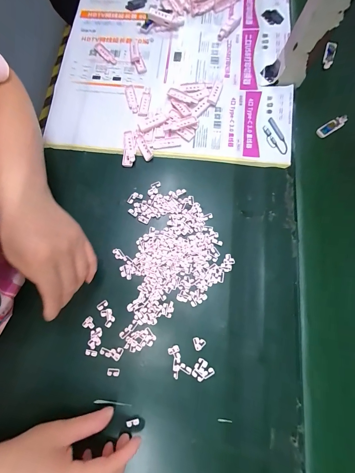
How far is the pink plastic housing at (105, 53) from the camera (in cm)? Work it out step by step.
Edges: (95, 44), (115, 64)
True size: about 5.1 cm
Apparent size = sqrt((115 - 95)^2 + (64 - 44)^2) = 28 px
Focal length: about 240 px
Depth = focal length * true size / apparent size = 240 * 5.1 / 28 = 43.7 cm
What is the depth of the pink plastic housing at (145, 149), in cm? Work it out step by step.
Edges: (136, 135), (150, 160)
True size: about 4.4 cm
Apparent size = sqrt((150 - 136)^2 + (160 - 135)^2) = 29 px
Depth = focal length * true size / apparent size = 240 * 4.4 / 29 = 36.4 cm
